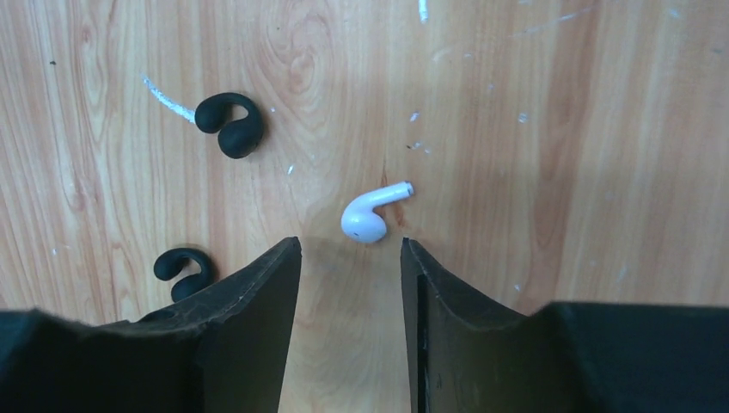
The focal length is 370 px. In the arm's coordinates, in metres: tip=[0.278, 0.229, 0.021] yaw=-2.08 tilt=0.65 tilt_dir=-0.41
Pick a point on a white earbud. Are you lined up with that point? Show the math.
White earbud: at (363, 224)
Spot straight below the gripper: (349, 241)
Offset right in the image ≈ 0.007 m
Offset up in the image ≈ 0.011 m
Image right, in the arm's axes = (cos(yaw), sin(yaw)) = (cos(-2.08), sin(-2.08)) = (-0.487, -0.873)
Image up, in the arm's axes = (-sin(yaw), cos(yaw)) = (0.873, -0.487)
Move = offset right × image right + offset up × image up = 0.007 × (-0.487, -0.873) + 0.011 × (0.873, -0.487) = (0.006, -0.011) m
Goal = tip + move = (0.278, 0.229) + (0.006, -0.011) = (0.284, 0.218) m
Length of the move = √(0.006² + (-0.011)²) = 0.013 m
Lined up (within 0.02 m)? 0.013 < 0.02, so yes
